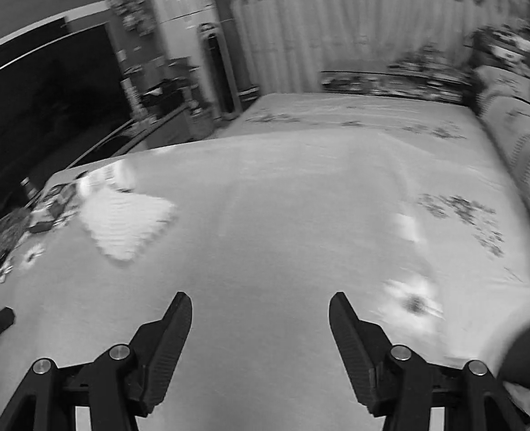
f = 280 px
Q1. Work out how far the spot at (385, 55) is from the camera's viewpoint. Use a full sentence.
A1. Relative to the camera, the spot at (385, 55) sits at a depth of 2.11 m.

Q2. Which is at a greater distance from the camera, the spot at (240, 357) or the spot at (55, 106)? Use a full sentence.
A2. As for the spot at (240, 357) and the spot at (55, 106), the farther away is the spot at (55, 106).

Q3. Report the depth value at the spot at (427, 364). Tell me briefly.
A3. The spot at (427, 364) sits 0.06 m from the camera.

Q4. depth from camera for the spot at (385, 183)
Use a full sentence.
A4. The distance between the lens and the spot at (385, 183) is 0.26 m.

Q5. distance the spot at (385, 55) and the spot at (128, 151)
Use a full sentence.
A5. Taking depth into account, the spot at (385, 55) and the spot at (128, 151) are 2.31 m apart.

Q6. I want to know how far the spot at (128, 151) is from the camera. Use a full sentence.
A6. The estimated depth of the spot at (128, 151) from the camera is 1.60 m.

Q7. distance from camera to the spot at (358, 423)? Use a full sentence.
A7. The z-distance from the camera to the spot at (358, 423) is 0.12 m.

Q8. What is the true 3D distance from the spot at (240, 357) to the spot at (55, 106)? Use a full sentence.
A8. Between the spot at (240, 357) and the spot at (55, 106), the distance is 1.90 m.

